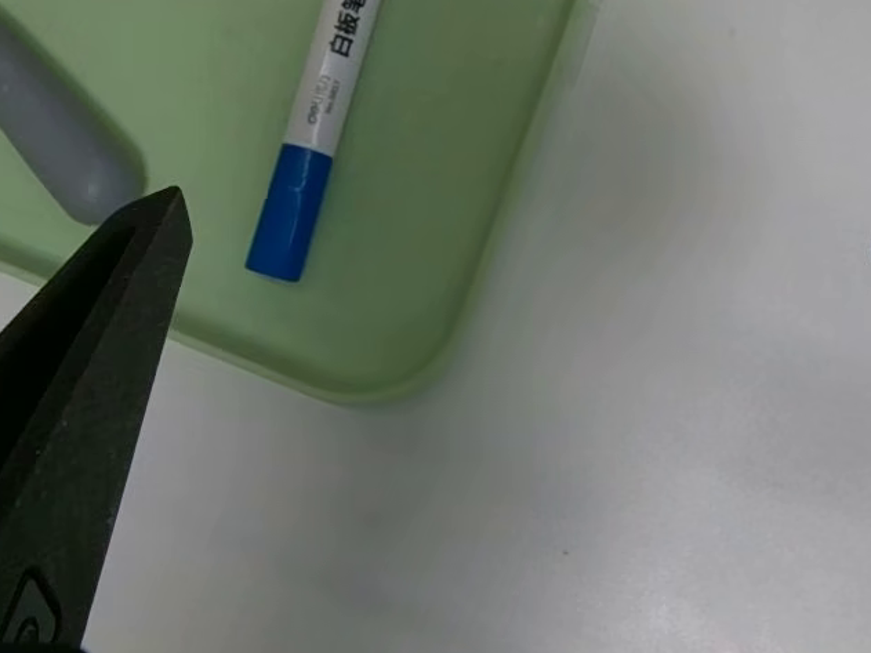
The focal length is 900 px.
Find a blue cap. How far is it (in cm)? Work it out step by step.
Pixel: (300, 173)
Edges: (271, 277), (309, 150)
Size in pixels = sqrt((309 - 271)^2 + (277 - 150)^2) = 133 px
True size ≈ 3.8 cm
Depth = focal length * true size / size in pixels = 900 * 3.8 / 133 = 25.7 cm
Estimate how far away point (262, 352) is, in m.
0.269
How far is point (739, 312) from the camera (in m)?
0.254
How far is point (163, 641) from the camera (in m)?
0.269
